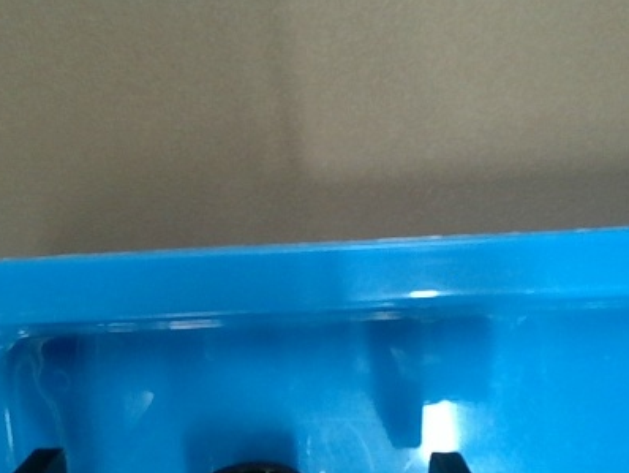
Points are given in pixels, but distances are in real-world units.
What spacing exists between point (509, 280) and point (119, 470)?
114 millimetres

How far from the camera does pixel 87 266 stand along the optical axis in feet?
0.415

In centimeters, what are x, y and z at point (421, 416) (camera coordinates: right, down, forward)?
(2.8, 4.8, 16.3)

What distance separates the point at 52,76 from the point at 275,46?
5.7cm

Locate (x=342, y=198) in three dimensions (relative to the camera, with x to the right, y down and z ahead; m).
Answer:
(0.007, -0.010, 0.158)

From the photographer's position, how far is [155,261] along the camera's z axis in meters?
0.126

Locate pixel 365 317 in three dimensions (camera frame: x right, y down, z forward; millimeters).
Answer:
(13, 21, 158)

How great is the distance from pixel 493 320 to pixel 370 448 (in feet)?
0.155

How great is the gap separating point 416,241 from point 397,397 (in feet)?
0.176

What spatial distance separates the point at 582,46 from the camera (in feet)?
0.506

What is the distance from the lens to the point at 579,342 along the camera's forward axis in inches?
6.33

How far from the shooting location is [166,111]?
155mm

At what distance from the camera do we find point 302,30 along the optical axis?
153 mm

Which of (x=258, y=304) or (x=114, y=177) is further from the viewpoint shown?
(x=114, y=177)

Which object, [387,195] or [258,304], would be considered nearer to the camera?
[258,304]

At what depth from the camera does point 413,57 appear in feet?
0.505

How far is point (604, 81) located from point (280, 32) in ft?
0.266

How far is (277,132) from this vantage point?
156 millimetres

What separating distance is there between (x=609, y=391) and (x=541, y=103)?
3.03 inches

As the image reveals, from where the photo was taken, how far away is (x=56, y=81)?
153 mm

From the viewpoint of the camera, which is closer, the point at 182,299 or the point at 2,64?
the point at 182,299
